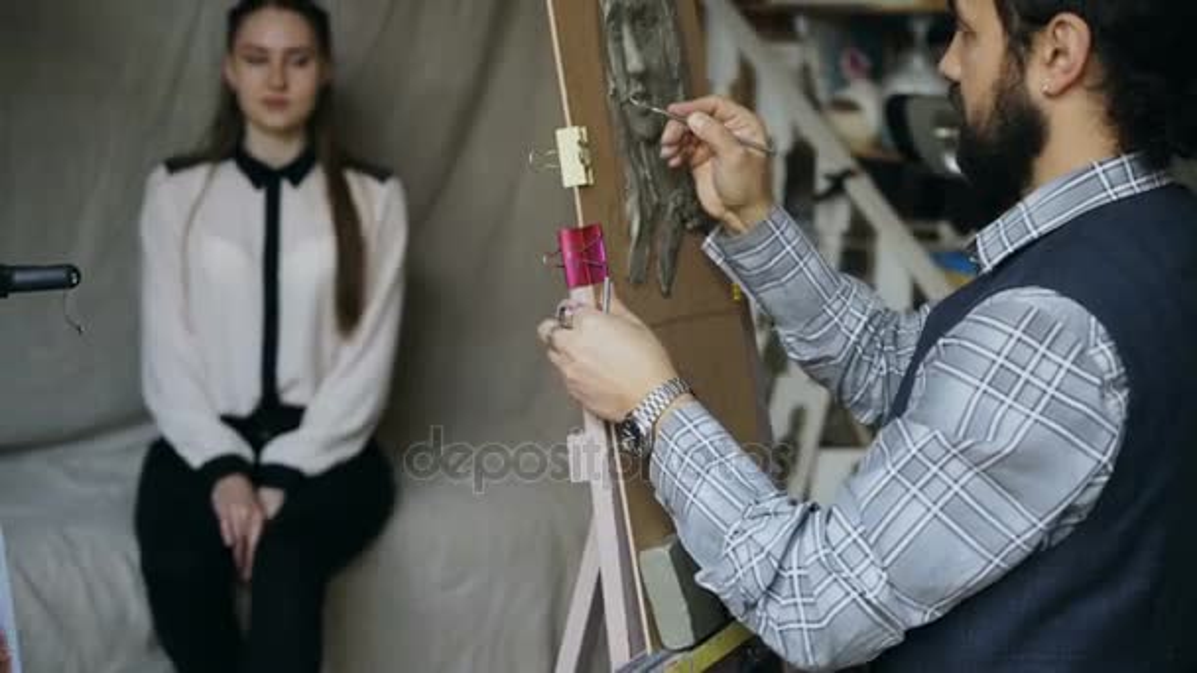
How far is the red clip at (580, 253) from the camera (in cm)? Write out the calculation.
Edge pixels: (578, 226), (588, 286)
Real span ≈ 5.2 cm
Apparent span = √((588 − 578)² + (286 − 226)²) = 61 px
Focal length ≈ 1410 px
Distance = focal length × real span ÷ apparent span = 1410 × 5.2 ÷ 61 = 120.2 cm
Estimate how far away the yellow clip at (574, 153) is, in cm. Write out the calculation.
Edge pixels: (570, 125), (579, 188)
Real span ≈ 5.3 cm
Apparent span = √((579 − 570)² + (188 − 125)²) = 64 px
Distance = focal length × real span ÷ apparent span = 1410 × 5.3 ÷ 64 = 116.8 cm
